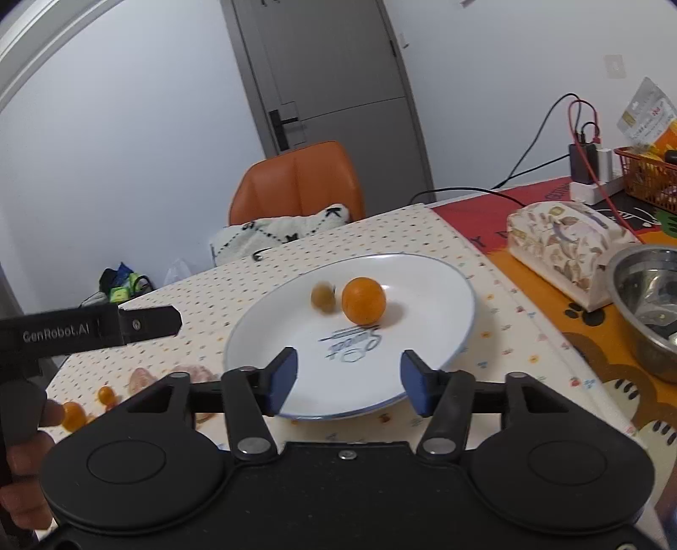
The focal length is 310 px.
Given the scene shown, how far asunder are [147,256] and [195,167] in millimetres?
654

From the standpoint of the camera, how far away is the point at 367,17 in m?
1.305

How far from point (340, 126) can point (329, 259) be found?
1.379m

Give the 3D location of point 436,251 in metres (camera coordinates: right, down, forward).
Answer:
(0.110, -0.034, 0.382)

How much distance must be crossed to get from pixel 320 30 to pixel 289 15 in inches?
7.98

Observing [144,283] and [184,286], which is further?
[144,283]

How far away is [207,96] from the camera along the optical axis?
4.578 feet

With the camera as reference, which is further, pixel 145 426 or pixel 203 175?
pixel 203 175

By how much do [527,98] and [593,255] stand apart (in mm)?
798

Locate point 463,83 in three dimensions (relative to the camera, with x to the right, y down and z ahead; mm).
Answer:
(452, -765, 1003)

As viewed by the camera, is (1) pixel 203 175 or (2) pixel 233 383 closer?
(2) pixel 233 383

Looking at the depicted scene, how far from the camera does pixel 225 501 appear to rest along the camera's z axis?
4.0 centimetres

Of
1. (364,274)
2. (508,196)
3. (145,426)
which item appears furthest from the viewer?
(508,196)

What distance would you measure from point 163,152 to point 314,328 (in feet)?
5.707

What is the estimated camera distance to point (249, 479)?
0.047m

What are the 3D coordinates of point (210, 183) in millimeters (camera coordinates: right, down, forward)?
(-767, -540, 1602)

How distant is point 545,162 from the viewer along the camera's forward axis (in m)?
0.749

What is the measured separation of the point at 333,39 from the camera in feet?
4.431

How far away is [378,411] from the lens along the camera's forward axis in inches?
7.82

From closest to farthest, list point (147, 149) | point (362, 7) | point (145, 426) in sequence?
point (145, 426) < point (362, 7) < point (147, 149)

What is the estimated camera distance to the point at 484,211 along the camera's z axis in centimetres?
46.6

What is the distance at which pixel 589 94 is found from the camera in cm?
46.9

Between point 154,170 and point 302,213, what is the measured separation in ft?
3.851
